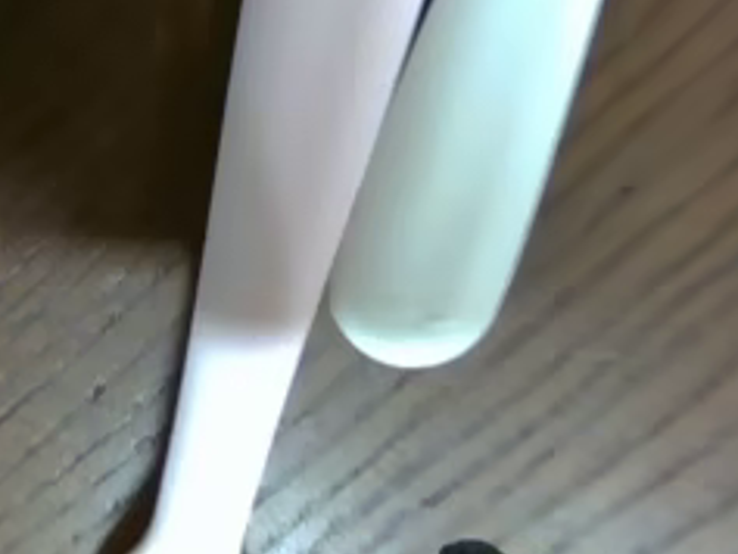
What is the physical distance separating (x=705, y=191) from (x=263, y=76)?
0.06 metres

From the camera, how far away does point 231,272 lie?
0.13 m

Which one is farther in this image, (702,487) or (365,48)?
(702,487)

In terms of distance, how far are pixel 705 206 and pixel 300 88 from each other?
5.5 centimetres

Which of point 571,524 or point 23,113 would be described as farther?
point 571,524

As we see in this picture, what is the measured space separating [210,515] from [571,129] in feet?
0.23

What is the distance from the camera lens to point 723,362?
5.82 inches

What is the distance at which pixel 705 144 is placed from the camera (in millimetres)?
140

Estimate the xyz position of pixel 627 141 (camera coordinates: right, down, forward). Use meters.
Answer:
(0.032, -0.017, 0.138)

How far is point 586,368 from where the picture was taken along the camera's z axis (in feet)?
0.48

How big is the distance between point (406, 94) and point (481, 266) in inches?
0.94

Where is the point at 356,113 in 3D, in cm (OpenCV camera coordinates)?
(-0.2, -2.1, 13.1)

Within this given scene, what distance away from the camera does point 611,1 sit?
0.439ft

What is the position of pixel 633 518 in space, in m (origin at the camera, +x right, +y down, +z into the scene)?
(0.035, 0.033, 0.152)

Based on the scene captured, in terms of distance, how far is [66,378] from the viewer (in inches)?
5.31

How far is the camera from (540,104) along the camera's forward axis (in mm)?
132

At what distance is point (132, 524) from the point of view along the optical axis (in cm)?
14.2

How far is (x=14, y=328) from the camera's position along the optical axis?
132 millimetres

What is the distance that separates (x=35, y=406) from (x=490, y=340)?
63 mm

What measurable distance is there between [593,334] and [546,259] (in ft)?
0.04
